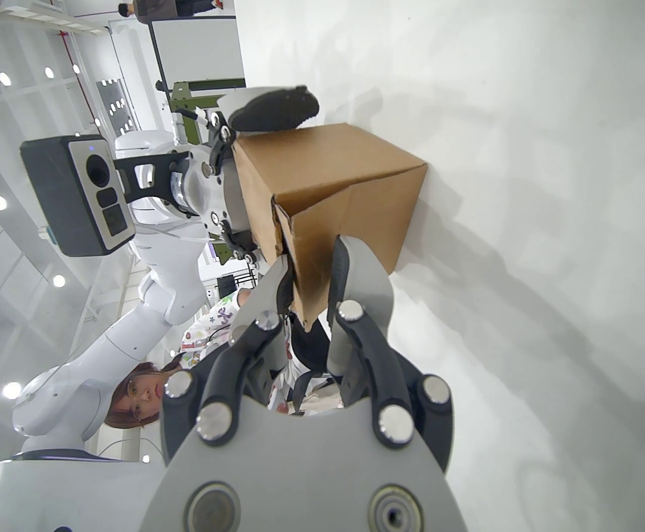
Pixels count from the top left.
Q1. Which sits further from the lens, the spot at (398, 11) or the spot at (87, 454)?
A1. spot at (87, 454)

Q2. Where along the depth axis is the spot at (356, 329), counting from the camera, in millimeters? Just the number.
A2. 78

Q3. Now find how far the spot at (398, 11) is from the spot at (398, 302). Give it in millimeters. Just the number.
A3. 178

Q4. Which has more distance from the camera: the spot at (398, 302) or the spot at (104, 34)?
A4. spot at (104, 34)

